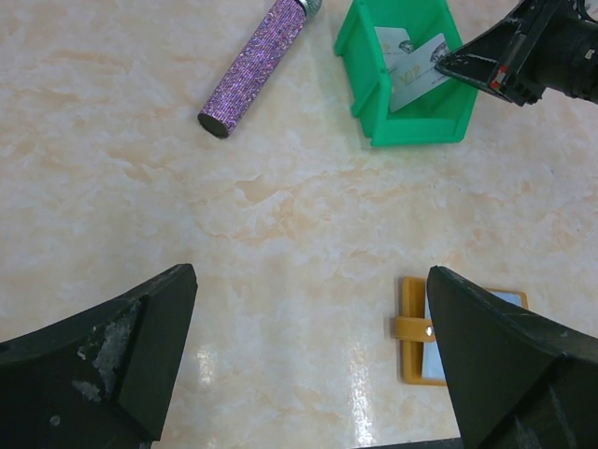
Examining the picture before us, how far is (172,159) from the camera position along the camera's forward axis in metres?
0.399

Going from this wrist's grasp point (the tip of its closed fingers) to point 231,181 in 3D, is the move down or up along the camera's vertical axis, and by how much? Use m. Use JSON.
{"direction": "up", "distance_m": 0.062}

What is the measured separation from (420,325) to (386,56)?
320 mm

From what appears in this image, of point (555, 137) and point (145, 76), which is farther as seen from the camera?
point (555, 137)

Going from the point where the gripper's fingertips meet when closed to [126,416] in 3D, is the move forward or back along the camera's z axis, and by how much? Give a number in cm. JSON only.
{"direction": "back", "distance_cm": 5.3}

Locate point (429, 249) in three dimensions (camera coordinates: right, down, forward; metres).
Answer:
(0.144, 0.027, 0.440)

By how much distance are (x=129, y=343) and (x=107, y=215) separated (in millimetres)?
301

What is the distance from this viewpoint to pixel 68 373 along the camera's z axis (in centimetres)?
7.4

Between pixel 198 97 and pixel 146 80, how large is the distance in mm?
55

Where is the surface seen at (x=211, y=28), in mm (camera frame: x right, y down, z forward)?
(-100, -225, 465)

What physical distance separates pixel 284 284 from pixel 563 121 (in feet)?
1.597

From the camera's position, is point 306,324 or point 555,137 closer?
point 306,324

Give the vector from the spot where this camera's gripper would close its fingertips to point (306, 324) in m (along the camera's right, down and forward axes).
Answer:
(0.003, 0.074, 0.229)

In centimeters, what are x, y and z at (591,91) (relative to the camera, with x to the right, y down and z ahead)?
(24.0, -10.9, 32.0)

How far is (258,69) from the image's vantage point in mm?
419

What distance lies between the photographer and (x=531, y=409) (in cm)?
7.8

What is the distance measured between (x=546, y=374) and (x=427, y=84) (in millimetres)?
424

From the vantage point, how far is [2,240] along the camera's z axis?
1.106 ft

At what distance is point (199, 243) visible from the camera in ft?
1.239

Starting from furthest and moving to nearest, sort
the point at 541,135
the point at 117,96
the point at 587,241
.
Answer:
1. the point at 541,135
2. the point at 587,241
3. the point at 117,96

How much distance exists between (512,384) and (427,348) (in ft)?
1.044

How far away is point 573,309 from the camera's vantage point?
18.24 inches

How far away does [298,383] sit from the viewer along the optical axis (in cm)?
35.9

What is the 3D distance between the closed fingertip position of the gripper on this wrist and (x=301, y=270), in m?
0.247

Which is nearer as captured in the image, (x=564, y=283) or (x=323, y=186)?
(x=323, y=186)

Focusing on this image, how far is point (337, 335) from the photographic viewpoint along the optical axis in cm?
38.2

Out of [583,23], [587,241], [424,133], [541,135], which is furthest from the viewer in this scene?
[541,135]
